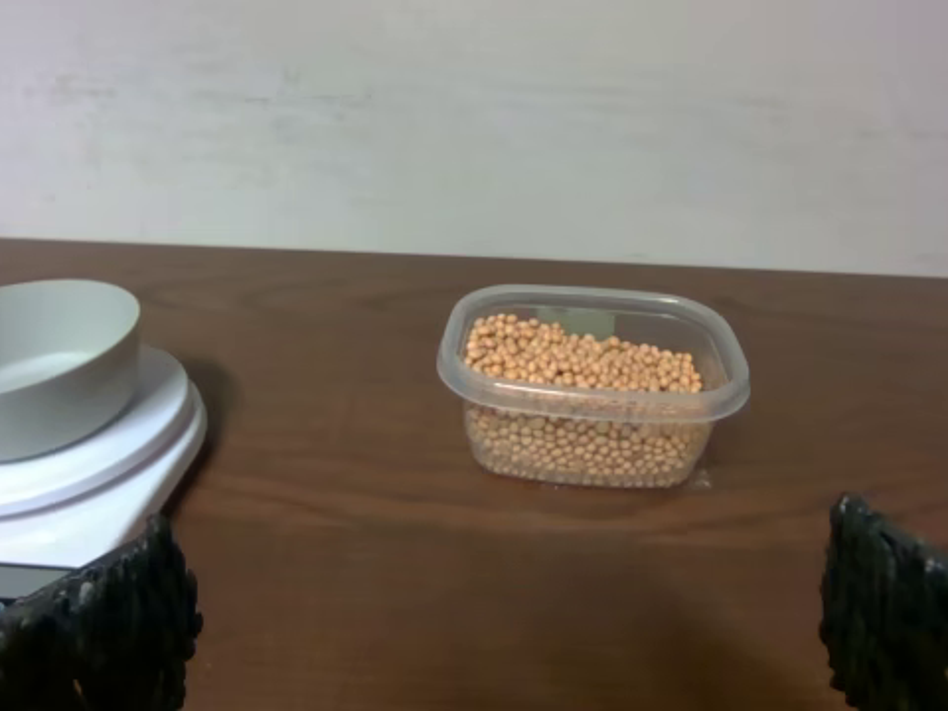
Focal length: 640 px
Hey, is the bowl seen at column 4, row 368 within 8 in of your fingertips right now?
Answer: No
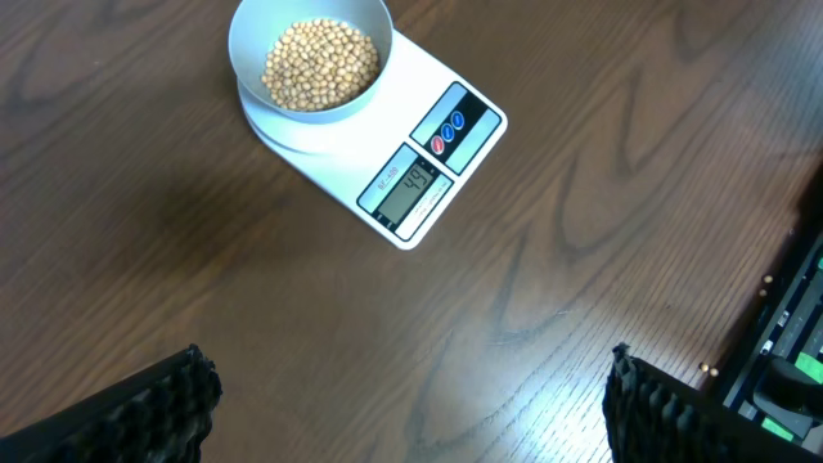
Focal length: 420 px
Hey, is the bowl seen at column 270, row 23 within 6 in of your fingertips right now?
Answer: No
